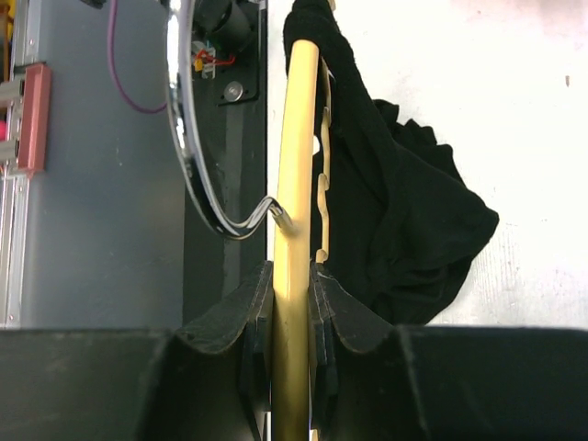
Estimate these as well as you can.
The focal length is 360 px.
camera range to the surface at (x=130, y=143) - 599 millimeters
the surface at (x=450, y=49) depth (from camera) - 419 millimeters
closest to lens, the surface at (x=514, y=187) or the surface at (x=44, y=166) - The surface at (x=514, y=187)
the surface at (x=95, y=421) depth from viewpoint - 29 millimeters
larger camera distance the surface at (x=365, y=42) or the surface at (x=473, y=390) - The surface at (x=365, y=42)
